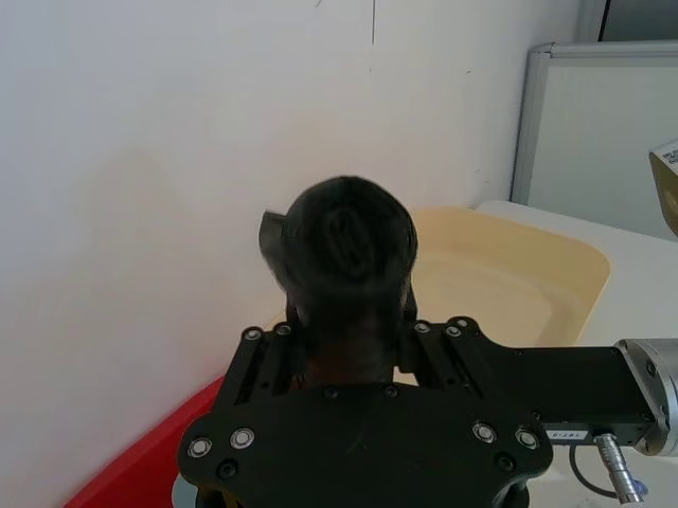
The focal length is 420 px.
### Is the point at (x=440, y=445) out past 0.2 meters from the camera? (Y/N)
N

